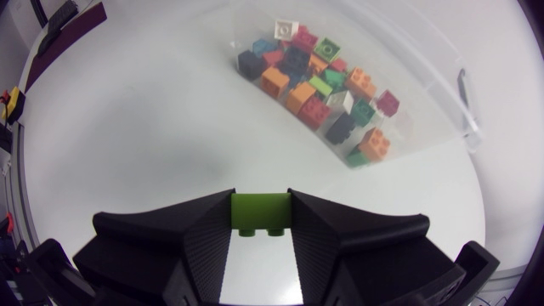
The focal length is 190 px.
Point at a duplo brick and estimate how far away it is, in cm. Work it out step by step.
Position in the image: (314, 81)
Opposite edges: (311, 78), (330, 93)
Apparent span = √((330 - 311)² + (93 - 78)²) = 24 px
Physical span ≈ 2.3 cm
Distance = focal length · physical span / apparent span = 190 · 2.3 / 24 = 18.2 cm
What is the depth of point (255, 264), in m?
0.18
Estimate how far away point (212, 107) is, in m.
0.24
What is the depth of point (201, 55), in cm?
27.9
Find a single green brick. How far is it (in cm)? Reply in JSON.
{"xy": [257, 215], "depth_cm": 9.4}
